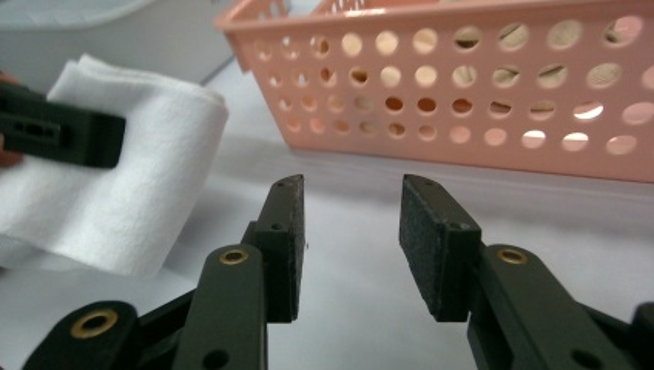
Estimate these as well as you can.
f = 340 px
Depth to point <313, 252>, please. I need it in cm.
It's roughly 15.7 cm from the lens.
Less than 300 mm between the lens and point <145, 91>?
Yes.
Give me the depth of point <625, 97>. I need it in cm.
About 11.7 cm from the camera.
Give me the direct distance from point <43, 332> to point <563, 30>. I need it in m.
~0.250 m
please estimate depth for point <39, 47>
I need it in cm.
28.3 cm, roughly.
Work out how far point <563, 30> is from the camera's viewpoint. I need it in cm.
Its depth is about 10.7 cm.
